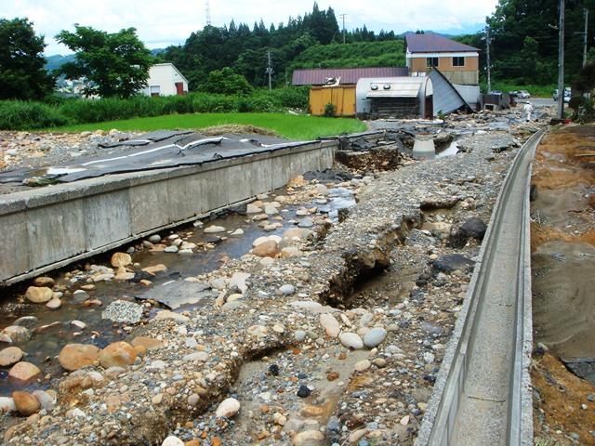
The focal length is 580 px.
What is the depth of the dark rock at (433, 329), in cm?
486.3
